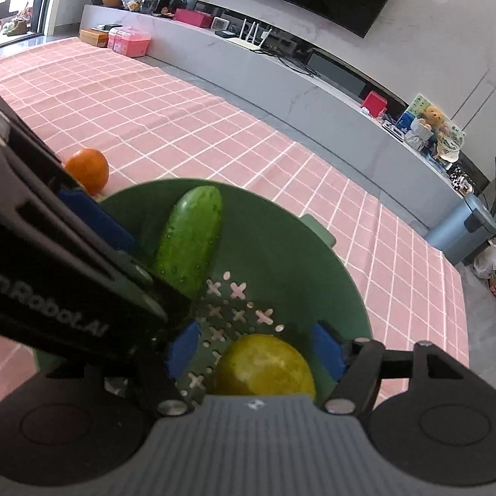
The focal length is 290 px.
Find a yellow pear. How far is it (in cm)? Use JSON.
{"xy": [265, 366], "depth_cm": 15.1}
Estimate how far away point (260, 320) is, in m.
0.234
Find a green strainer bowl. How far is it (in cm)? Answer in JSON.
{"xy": [284, 260], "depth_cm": 21.7}
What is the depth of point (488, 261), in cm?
141.7
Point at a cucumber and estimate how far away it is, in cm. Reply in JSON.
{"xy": [191, 240], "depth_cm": 16.6}
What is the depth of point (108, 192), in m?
0.249
